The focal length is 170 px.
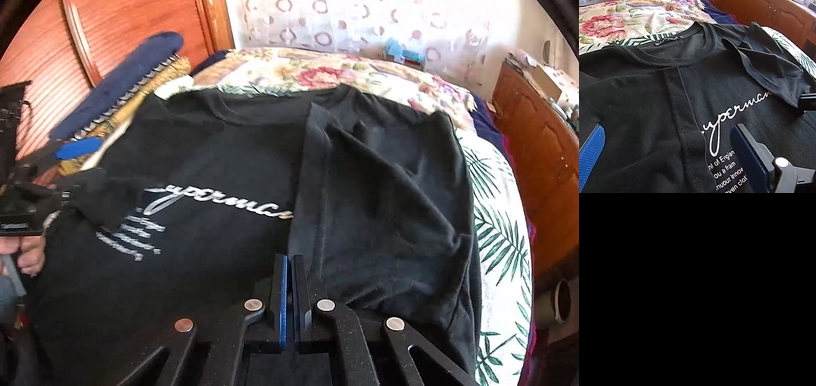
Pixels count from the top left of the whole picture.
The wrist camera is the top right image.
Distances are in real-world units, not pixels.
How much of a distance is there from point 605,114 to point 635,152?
2.20 inches

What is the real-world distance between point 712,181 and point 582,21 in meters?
0.951

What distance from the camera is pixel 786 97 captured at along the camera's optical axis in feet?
0.814

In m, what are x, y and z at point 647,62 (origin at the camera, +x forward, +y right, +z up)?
(0.231, -0.068, 0.046)

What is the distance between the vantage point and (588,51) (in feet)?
0.765

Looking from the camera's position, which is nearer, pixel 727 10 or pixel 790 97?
pixel 790 97

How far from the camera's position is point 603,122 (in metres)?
0.162

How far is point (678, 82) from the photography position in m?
0.221

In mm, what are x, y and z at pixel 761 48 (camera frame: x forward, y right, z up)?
(331, 132, 93)

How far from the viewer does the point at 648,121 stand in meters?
0.177

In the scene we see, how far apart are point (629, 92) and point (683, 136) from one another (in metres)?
0.083

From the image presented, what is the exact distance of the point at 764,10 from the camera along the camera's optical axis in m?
1.280

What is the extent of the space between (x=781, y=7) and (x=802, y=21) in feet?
0.712

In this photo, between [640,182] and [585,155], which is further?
[640,182]

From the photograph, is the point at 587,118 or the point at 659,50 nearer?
the point at 587,118

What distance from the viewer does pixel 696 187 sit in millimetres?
133

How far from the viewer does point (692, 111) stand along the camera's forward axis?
196 millimetres
